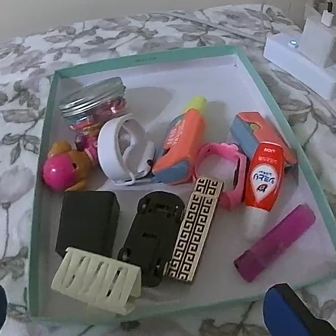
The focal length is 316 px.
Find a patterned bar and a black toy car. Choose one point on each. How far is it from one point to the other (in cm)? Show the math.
Patterned bar: at (193, 231), depth ≈ 22.1 cm
Black toy car: at (152, 236), depth ≈ 22.4 cm
Gap in the image plane ≈ 2.9 cm
Depth gap = 22.4 − 22.1 = 0.3 cm
Total distance = √(gap in the image plane² + depth gap²) = √(2.9² + 0.3²) = 2.9 cm
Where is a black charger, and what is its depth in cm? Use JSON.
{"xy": [89, 223], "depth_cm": 23.2}
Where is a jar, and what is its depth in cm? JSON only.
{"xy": [94, 103], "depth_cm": 27.9}
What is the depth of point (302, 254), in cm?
22.0
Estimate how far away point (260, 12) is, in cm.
45.6
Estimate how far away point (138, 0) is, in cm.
48.8
